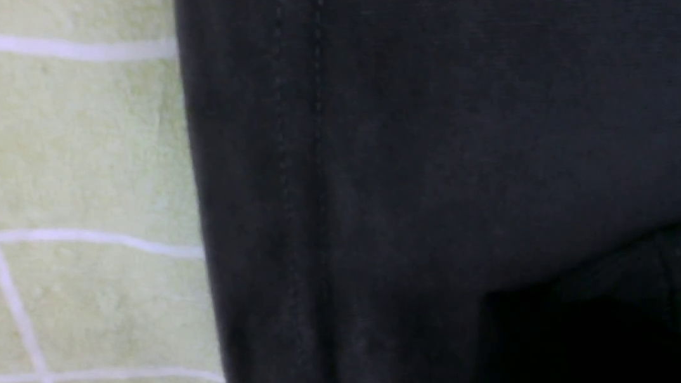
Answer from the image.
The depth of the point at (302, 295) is 11 centimeters.
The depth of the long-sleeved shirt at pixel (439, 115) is 9 centimeters.
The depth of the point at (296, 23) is 9 centimeters.
